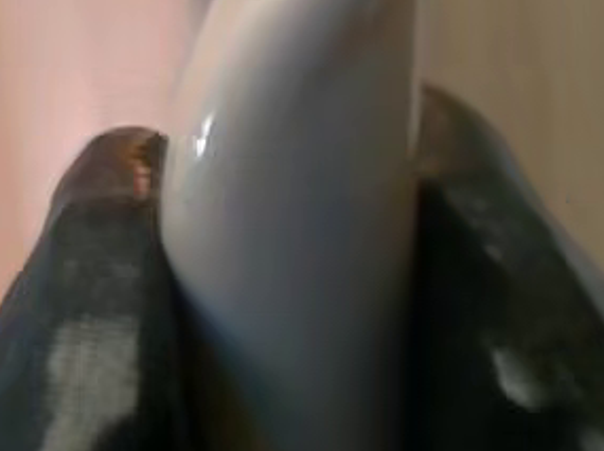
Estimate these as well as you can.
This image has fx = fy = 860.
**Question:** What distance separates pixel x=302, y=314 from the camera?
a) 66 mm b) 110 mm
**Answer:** a

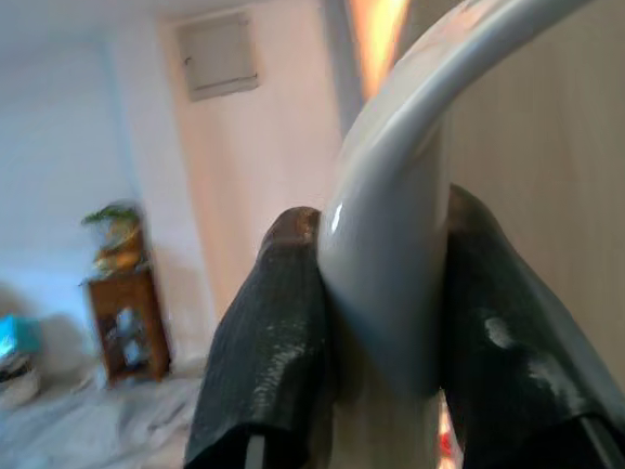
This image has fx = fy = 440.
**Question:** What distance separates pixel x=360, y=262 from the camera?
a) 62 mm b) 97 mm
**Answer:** a

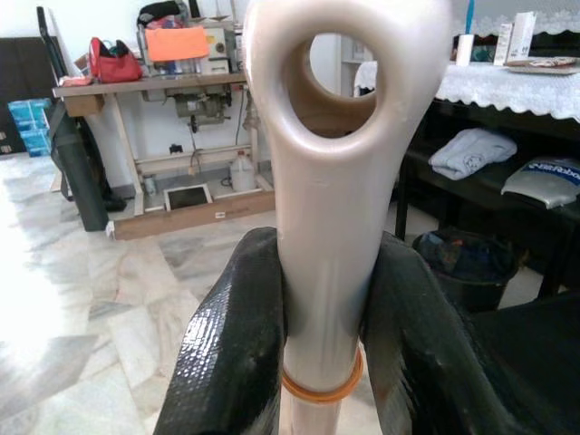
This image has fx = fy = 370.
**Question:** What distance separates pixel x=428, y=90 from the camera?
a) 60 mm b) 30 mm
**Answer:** a

